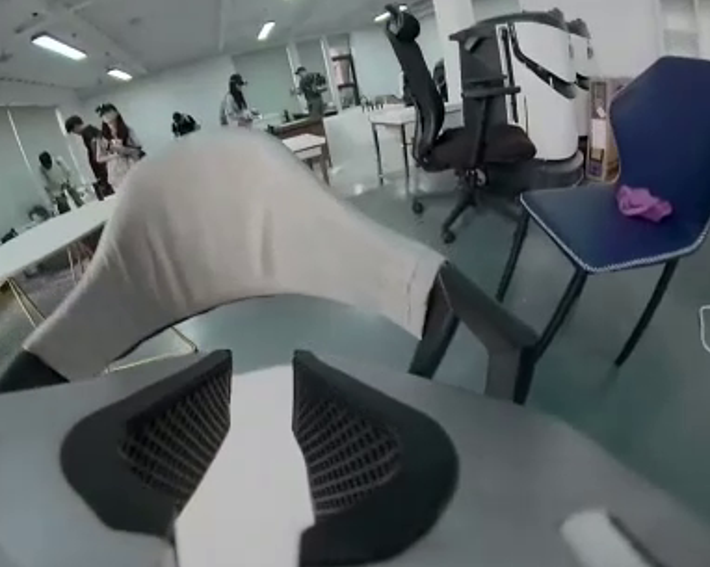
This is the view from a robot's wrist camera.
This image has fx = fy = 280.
In this picture, how far from the camera is the surface at column 285, row 266? (Unit: centimeters) Number only.
40
Along the viewing direction, how far away is the surface at column 251, row 36? (Unit: centimeters) Number only.
358
Which one's nearer, the surface at column 292, row 23 or the surface at column 513, row 216?
surface at column 513, row 216
Tell me which of the surface at column 140, row 199 and the surface at column 294, row 34 is more distant from the lens.
surface at column 294, row 34
How far away from the viewer does the surface at column 526, row 173 sit? (Unit: centimeters) Number only.
154
